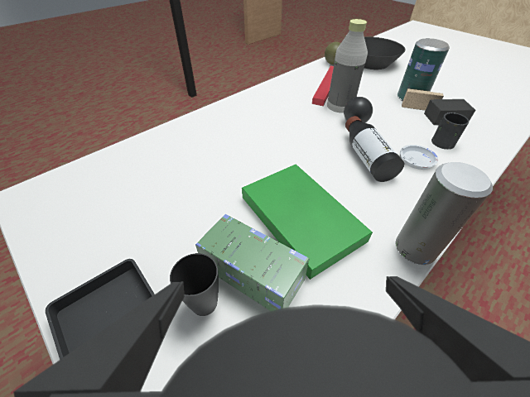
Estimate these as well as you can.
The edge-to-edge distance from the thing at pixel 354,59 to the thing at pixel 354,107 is 16 mm.
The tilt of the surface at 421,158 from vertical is 90°.
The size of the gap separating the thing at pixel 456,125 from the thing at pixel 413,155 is 34 mm.
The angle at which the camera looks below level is 47°.
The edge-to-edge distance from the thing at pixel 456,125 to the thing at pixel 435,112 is 41 mm.
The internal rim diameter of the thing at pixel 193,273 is 45 mm.
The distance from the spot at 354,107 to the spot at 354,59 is 90 mm.
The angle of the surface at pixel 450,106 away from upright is 89°.
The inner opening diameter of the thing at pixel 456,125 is 37 mm.
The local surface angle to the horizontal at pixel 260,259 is 0°.
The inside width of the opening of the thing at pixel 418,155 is 56 mm.
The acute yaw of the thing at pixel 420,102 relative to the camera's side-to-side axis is 16°.
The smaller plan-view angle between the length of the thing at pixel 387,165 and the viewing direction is 12°.
